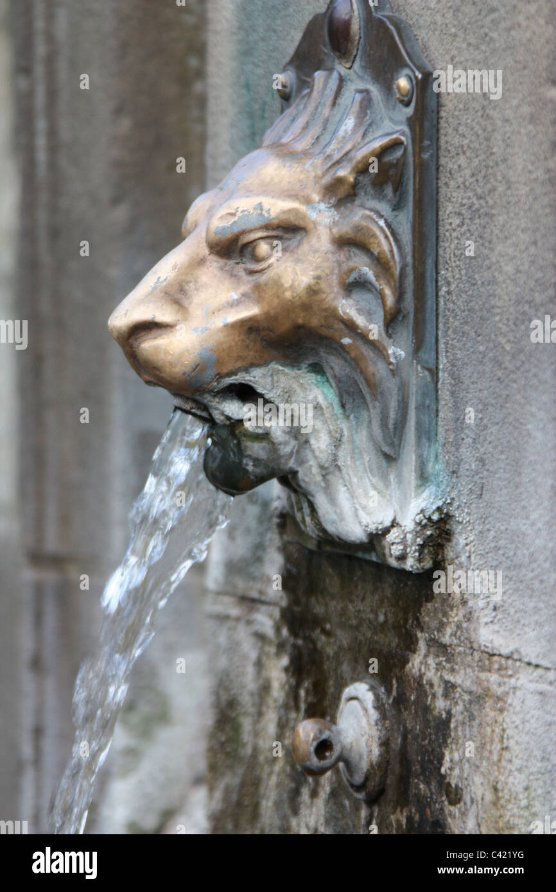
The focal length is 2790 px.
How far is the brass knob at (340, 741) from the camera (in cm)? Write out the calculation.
Edges: (363, 682), (364, 800)
True size: about 6.0 cm
Size in pixels = sqrt((364 - 363)^2 + (800 - 682)^2) = 118 px
Depth = focal length * true size / size in pixels = 2790 * 6.0 / 118 = 141.9 cm
